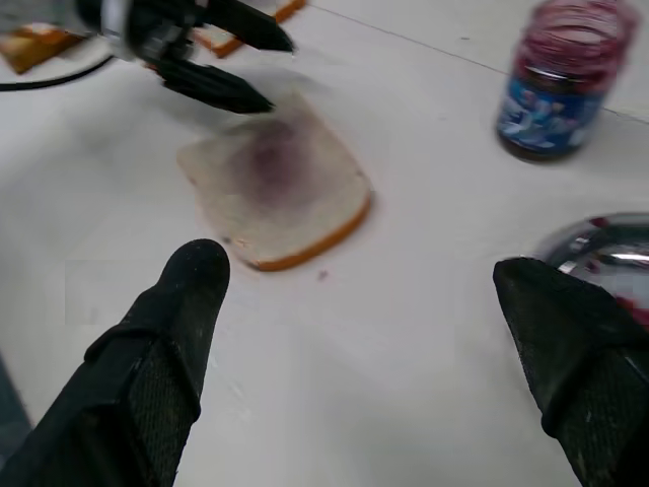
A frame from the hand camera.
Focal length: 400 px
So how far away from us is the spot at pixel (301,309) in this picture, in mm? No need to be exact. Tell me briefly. It's 223 millimeters away.
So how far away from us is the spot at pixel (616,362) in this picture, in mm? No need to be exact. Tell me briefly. It's 61 millimeters away.
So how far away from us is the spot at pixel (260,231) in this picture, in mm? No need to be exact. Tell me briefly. It's 244 millimeters away.
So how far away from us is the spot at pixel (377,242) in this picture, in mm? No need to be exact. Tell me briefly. It's 241 millimeters away.
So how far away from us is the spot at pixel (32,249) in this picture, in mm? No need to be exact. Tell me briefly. It's 277 millimeters away.
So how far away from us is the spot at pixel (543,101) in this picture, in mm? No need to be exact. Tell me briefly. It's 226 millimeters away.
